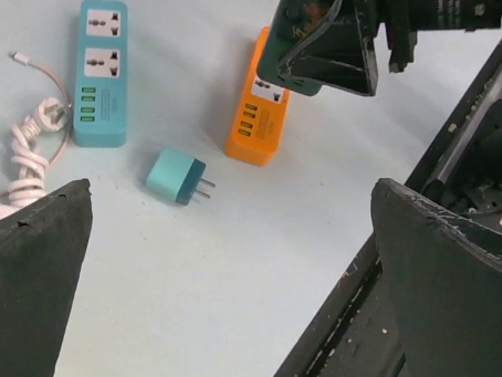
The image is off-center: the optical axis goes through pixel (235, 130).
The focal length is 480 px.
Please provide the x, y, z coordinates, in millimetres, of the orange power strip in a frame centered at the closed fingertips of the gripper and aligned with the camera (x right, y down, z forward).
(20, -9, 324)
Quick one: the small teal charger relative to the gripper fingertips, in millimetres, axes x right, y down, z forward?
(-54, 24, 291)
